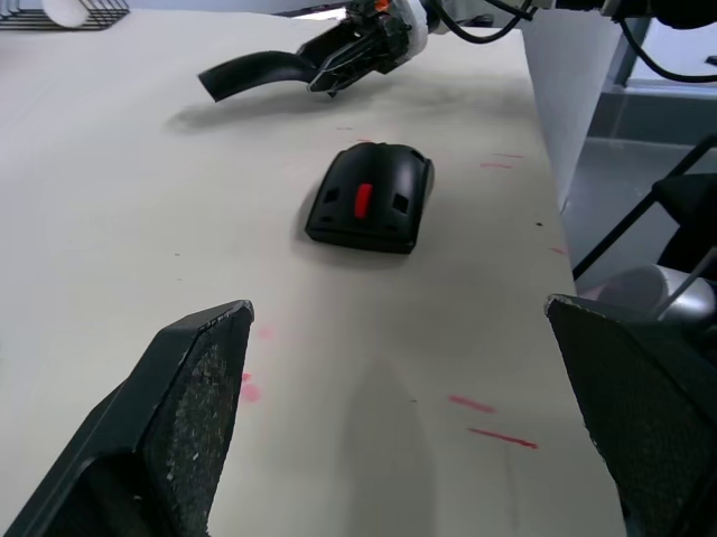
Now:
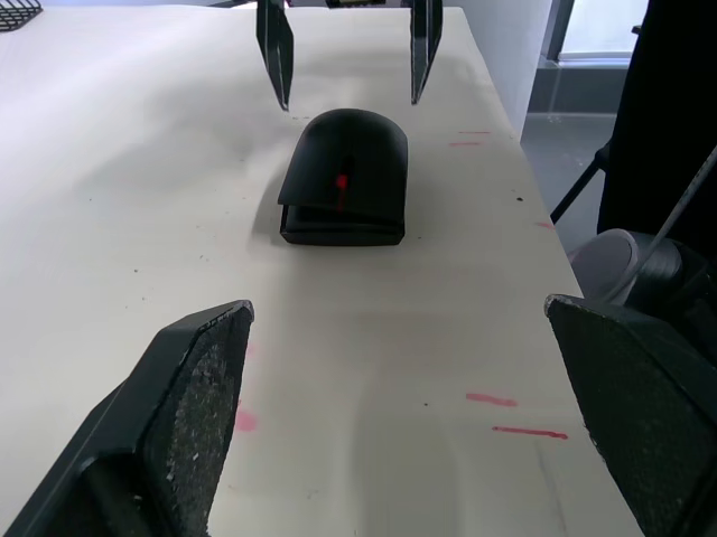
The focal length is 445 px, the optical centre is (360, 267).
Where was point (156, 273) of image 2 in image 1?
[194, 258]
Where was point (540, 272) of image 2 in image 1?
[545, 294]
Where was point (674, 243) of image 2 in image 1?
[710, 283]
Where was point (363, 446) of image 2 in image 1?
[348, 428]
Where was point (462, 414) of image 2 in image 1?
[442, 413]
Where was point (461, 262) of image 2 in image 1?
[470, 276]
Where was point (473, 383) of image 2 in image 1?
[458, 387]
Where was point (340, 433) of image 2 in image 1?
[329, 414]
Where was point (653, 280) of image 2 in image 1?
[682, 318]
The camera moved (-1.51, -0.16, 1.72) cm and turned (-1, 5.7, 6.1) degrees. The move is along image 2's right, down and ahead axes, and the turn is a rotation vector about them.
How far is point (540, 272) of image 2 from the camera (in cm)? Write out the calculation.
Same point in image 1: (545, 294)
Lens distortion: small
Corrected for the turn = (545, 294) rotated by (1, -5.7, -6.1) degrees = (496, 269)
Shift in x = 496 − 540 = -44 px
Pixels from centre = 496 − 360 = 136 px
Depth = (focal length × move right − pixels from centre × move ahead) / shift = (445 × (-1.51) − 136 × 1.72) / (-44) = (-671.95 − 233.92) / (-44) = -905.87 / (-44) = 20.6 cm
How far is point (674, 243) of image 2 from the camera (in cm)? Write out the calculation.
Same point in image 1: (710, 283)
Lens distortion: small
Corrected for the turn = (710, 283) rotated by (1, -5.7, -6.1) degrees = (643, 242)
Shift in x = 643 − 674 = -31 px
Pixels from centre = 643 − 360 = 283 px
Depth = (focal length × move right − pixels from centre × move ahead) / shift = (445 × (-1.51) − 283 × 1.72) / (-31) = (-671.95 − 486.76) / (-31) = -1158.71 / (-31) = 37.4 cm
